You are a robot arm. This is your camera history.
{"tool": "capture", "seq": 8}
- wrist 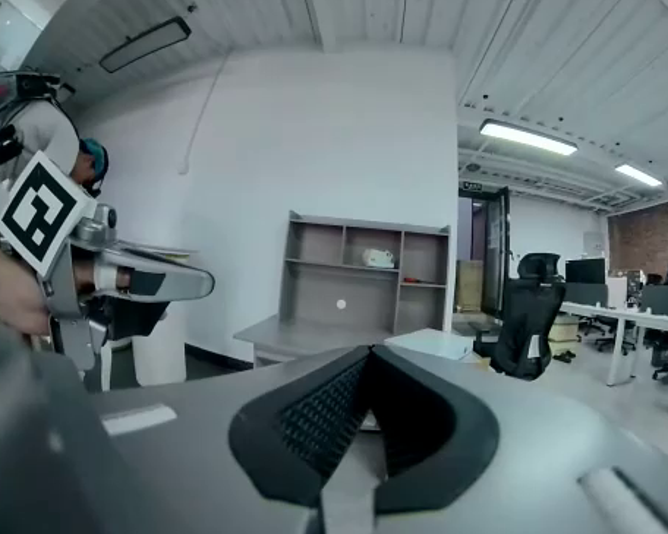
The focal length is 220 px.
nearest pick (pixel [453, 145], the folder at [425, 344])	the folder at [425, 344]
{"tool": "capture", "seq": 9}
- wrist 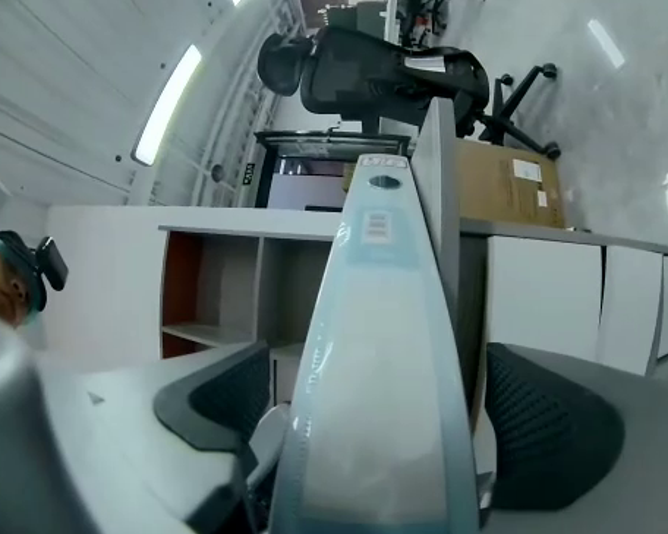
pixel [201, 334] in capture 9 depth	52 centimetres
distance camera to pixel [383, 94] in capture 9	66 centimetres
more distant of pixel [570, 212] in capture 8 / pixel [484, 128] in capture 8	pixel [570, 212] in capture 8
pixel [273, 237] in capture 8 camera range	135 centimetres
